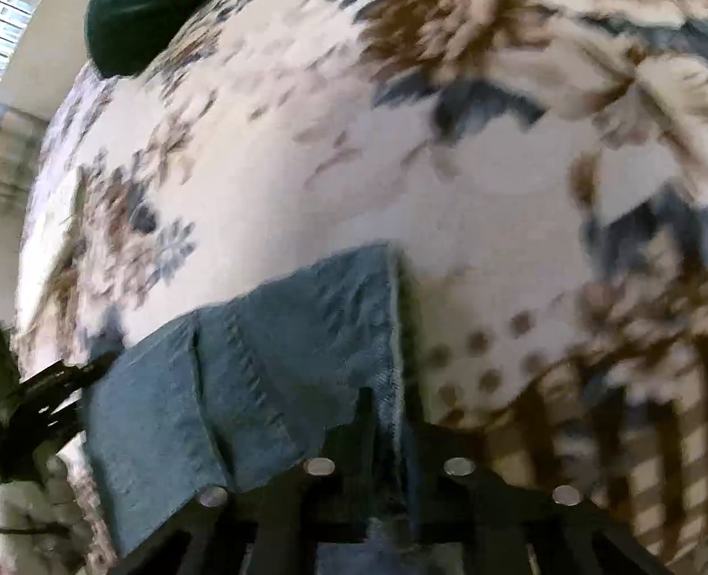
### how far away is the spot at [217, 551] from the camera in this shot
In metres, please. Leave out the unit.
0.047

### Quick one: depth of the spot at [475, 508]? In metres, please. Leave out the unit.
0.054

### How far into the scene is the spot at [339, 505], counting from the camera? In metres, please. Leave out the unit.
0.062

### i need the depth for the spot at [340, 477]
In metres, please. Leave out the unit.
0.070

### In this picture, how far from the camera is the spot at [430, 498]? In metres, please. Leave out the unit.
0.062

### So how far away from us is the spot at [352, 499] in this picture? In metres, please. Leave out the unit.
0.064

